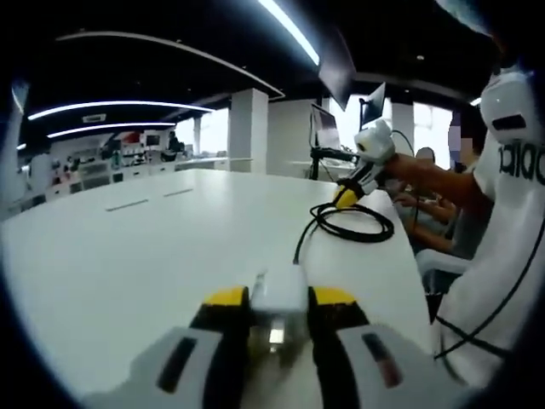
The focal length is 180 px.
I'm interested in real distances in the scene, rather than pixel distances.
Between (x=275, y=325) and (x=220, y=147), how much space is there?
579.3cm

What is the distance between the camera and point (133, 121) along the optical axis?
4138 mm

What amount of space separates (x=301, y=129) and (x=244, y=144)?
1645mm

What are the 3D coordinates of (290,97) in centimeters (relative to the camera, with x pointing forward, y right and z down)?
(460.7, 44.8, -312.6)

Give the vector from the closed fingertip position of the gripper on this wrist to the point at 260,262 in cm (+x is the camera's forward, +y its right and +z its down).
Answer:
(6.6, -1.4, 1.4)

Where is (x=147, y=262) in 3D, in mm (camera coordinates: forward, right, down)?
(162, -148, 68)

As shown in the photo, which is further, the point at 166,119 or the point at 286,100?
the point at 166,119

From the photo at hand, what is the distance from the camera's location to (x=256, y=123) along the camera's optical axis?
430.4 centimetres

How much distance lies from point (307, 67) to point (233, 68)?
155.9 cm

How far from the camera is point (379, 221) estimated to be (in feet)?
1.020

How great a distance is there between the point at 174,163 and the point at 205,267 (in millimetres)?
3114

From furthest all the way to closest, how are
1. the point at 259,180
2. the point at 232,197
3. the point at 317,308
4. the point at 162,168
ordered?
1. the point at 162,168
2. the point at 259,180
3. the point at 232,197
4. the point at 317,308

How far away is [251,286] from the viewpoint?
0.494ft

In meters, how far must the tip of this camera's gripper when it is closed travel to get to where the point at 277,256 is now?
0.081

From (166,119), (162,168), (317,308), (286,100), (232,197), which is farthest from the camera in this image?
(166,119)

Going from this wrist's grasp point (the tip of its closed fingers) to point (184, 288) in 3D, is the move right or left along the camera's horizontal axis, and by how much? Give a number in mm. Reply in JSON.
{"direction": "left", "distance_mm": 81}

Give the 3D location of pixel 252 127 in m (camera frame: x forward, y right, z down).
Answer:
(4.199, -0.579, -1.922)

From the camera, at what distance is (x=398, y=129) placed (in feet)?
10.924

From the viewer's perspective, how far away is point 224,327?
6.4 centimetres

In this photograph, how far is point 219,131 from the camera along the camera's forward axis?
205.41 inches

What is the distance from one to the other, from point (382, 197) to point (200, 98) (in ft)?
18.047

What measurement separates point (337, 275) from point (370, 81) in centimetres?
436.5

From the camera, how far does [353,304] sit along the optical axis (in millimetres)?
80

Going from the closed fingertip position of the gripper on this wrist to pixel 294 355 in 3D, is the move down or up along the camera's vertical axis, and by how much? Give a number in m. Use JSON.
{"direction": "down", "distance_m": 0.042}

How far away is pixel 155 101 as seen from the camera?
3.584 meters

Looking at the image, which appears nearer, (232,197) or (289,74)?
(232,197)

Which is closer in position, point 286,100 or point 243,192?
point 243,192
